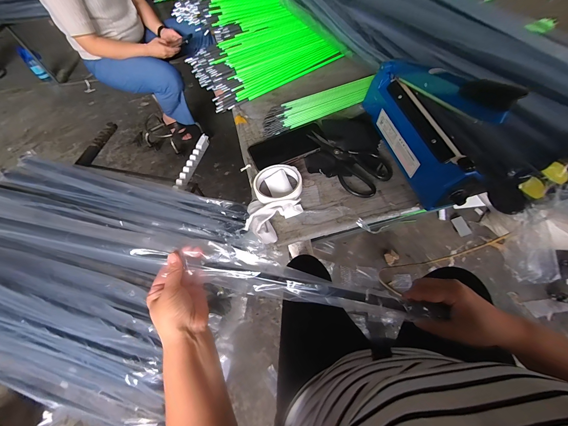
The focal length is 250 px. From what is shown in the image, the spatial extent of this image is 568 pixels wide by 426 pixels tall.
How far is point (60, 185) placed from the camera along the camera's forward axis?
833mm

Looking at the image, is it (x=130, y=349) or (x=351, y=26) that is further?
(x=351, y=26)

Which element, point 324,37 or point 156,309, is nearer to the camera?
point 156,309

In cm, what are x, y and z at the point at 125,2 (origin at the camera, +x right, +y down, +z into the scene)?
(-66.0, -87.5, 102.3)

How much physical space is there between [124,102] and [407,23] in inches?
76.31

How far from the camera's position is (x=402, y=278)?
1062mm

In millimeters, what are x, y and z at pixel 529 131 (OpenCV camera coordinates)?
(382, -127, 381)

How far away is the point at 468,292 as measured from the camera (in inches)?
12.15

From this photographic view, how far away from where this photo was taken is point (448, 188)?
1.246 ft

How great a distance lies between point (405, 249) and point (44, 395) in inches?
49.28

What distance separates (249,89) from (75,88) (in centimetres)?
212.7

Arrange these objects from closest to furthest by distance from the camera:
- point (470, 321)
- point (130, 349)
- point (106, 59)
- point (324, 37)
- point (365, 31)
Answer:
point (470, 321) < point (130, 349) < point (365, 31) < point (324, 37) < point (106, 59)

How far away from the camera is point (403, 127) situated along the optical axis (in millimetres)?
439

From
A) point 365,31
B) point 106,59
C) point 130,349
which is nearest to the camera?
point 130,349

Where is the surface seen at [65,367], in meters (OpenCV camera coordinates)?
(-0.487, 0.346, 0.549)

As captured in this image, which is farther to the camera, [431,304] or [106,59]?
[106,59]

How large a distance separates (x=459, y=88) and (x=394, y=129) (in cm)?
13.5

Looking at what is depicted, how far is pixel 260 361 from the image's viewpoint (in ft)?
3.133

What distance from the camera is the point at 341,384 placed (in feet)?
1.152

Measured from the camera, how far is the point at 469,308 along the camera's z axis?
299mm

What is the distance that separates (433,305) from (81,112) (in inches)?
94.46

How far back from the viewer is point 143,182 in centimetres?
81.6

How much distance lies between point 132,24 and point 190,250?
1.251 meters
